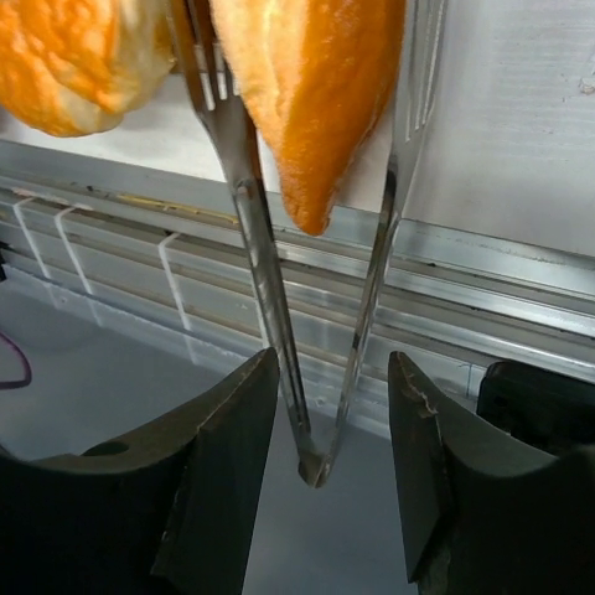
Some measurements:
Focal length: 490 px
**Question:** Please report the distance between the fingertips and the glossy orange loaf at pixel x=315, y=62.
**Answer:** 3.3 in

